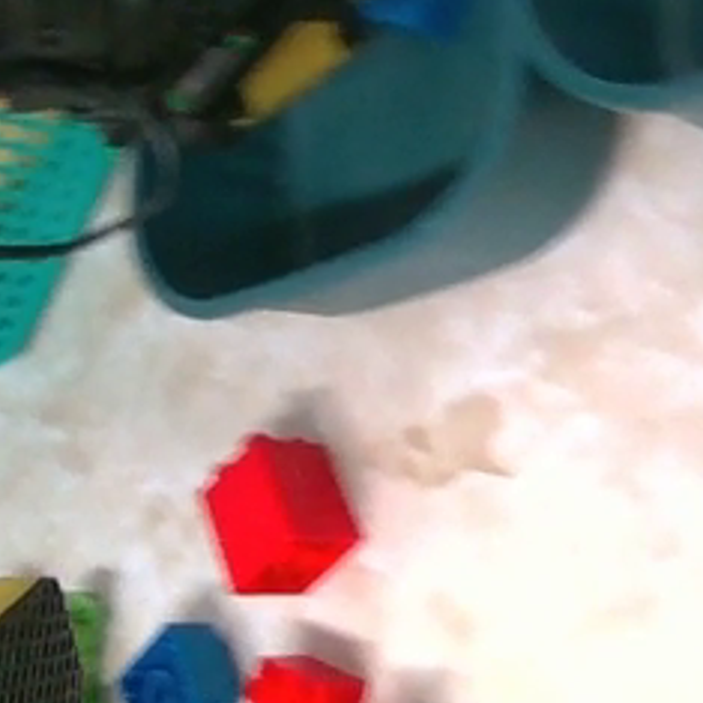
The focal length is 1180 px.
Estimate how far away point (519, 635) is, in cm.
33.3
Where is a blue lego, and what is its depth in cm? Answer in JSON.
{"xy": [183, 680], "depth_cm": 37.8}
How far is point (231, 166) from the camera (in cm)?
41.9
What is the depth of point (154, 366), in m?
0.467
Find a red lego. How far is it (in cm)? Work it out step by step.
Pixel: (276, 510)
Edges: (252, 437), (305, 589)
Size in pixels = sqrt((305 - 252)^2 + (589 - 437)^2) = 161 px
Actual size ≈ 5.2 cm
Depth = focal length * actual size / size in pixels = 1180 * 5.2 / 161 = 38.1 cm
